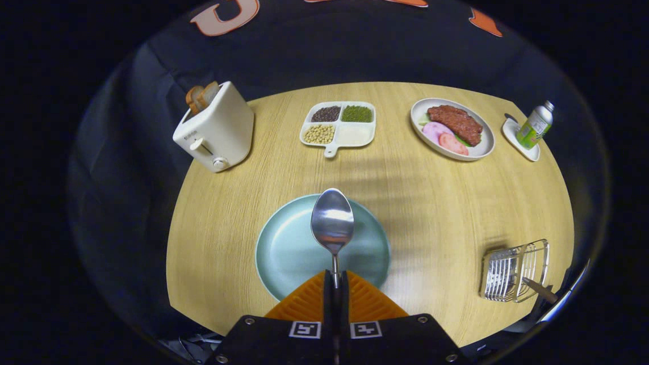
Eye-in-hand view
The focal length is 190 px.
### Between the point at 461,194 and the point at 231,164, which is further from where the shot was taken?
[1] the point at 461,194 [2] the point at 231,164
2

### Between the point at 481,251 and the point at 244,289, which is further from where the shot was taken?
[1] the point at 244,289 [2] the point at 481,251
1

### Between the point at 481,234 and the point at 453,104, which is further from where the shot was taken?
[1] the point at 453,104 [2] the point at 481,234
1

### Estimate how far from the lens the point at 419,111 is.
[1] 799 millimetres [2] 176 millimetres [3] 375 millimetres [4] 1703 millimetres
3

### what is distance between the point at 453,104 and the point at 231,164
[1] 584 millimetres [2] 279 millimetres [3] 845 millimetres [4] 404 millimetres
1

